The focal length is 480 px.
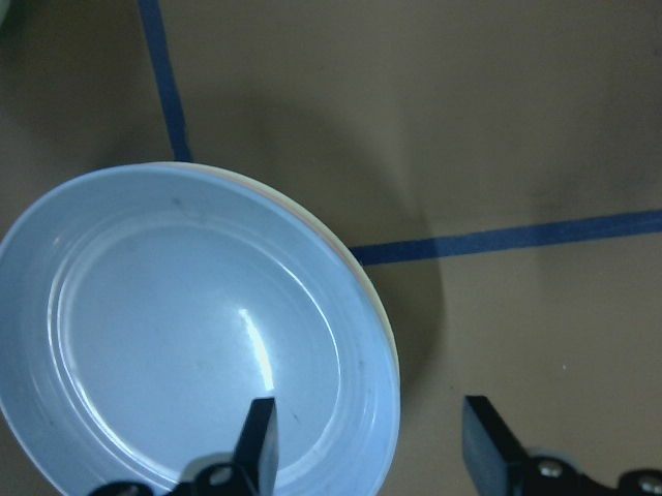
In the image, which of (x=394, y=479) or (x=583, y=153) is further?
(x=394, y=479)

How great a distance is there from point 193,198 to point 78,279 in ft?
0.28

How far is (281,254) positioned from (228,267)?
0.03 meters

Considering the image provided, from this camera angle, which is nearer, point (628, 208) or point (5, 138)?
point (628, 208)

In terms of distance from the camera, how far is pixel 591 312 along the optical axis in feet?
0.71

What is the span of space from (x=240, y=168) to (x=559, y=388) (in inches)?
7.27

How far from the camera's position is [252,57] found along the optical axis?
21.4cm

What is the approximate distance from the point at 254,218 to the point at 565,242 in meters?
0.14

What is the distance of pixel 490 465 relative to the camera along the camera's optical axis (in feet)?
0.38

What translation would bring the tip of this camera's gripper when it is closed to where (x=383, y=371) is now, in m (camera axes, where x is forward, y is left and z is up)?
(0.053, -0.010, 0.004)

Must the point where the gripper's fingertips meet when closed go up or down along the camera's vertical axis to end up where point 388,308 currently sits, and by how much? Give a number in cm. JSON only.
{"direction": "up", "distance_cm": 2.9}

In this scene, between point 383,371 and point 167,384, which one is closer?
point 383,371

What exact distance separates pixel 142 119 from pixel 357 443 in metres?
0.19

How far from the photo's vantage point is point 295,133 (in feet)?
0.72

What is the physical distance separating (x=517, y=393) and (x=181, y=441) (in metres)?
0.18

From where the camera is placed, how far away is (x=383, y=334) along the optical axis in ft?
0.67

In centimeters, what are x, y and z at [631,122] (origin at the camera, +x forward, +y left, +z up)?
(19.4, -12.0, 5.0)

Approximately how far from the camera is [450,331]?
23.0cm

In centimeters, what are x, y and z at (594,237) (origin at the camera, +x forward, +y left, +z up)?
(20.7, -11.2, 0.3)

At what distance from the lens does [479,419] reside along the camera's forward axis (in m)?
0.13

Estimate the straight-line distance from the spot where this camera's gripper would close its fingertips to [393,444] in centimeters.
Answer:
6.3

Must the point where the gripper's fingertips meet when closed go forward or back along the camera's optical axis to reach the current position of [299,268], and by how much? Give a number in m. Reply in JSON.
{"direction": "forward", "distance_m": 0.058}

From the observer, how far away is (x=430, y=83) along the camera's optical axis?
0.669 feet

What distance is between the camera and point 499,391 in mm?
234

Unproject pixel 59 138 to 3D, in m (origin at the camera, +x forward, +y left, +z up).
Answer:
(0.241, 0.140, 0.054)
